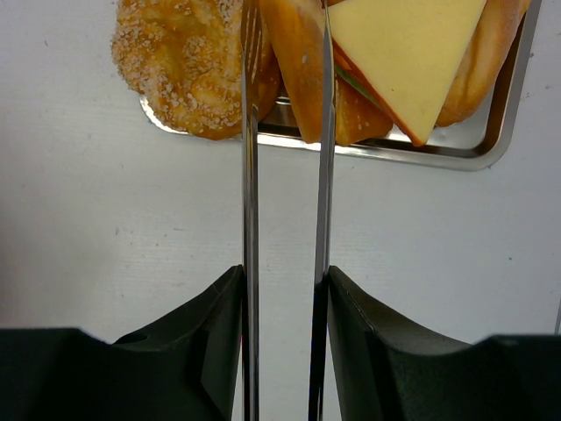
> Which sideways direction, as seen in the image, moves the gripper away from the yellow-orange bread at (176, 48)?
Right.
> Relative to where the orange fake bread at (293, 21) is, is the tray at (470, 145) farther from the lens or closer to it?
Farther.
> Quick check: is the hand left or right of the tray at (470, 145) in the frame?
Left.
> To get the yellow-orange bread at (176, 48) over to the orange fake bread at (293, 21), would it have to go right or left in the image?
Right.
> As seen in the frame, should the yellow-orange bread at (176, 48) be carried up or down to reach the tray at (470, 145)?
Down.
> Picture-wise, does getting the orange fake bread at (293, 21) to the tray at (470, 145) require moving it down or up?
Down.
